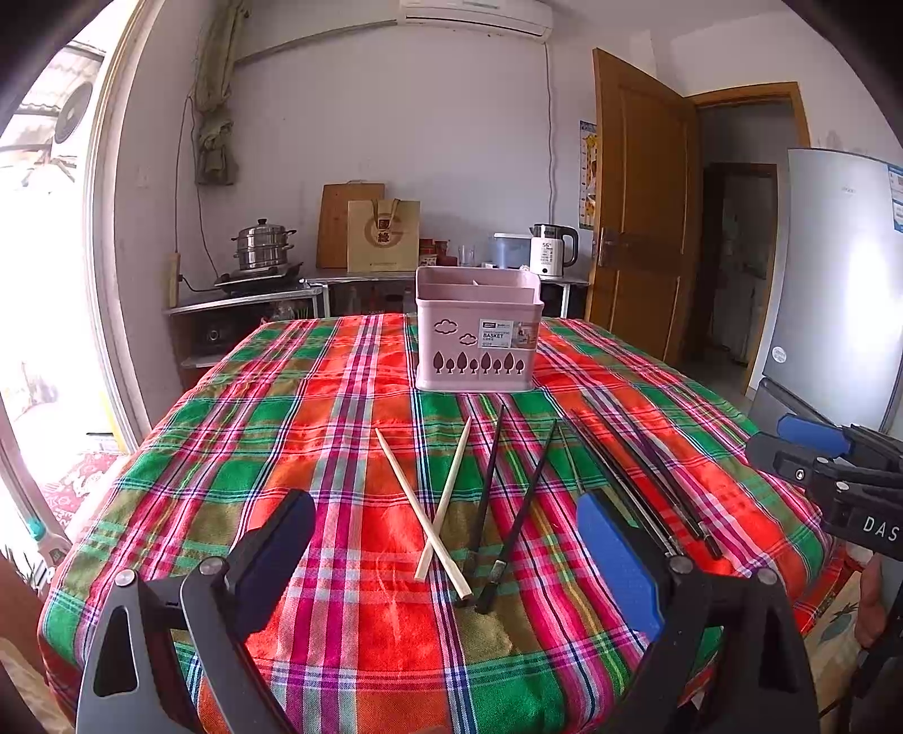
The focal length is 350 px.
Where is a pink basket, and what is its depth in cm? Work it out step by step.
Pixel: (477, 339)
Edge pixels: (418, 328), (537, 331)
Size in pixels = sqrt((537 - 418)^2 + (331 - 328)^2) = 119 px
Actual size: about 13.9 cm
Depth = focal length * actual size / size in pixels = 350 * 13.9 / 119 = 40.9 cm
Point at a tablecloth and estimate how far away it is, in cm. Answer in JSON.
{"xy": [316, 406], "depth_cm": 36.8}
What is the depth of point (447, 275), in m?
0.45
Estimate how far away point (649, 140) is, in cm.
114.9
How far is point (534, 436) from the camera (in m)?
0.34
